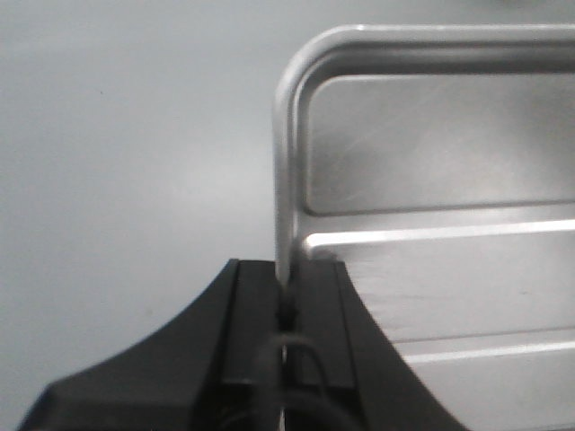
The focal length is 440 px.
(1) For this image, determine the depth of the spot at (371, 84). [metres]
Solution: About 0.127 metres from the camera.
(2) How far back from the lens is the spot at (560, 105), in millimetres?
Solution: 138 millimetres, roughly.
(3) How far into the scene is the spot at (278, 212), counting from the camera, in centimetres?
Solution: Its depth is about 12.4 centimetres.
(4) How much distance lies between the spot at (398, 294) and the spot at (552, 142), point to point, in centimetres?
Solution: About 6.9 centimetres apart.
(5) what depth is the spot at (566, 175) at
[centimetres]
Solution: Somewhere near 14.7 centimetres.
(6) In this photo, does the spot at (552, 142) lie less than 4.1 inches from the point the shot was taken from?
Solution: nope
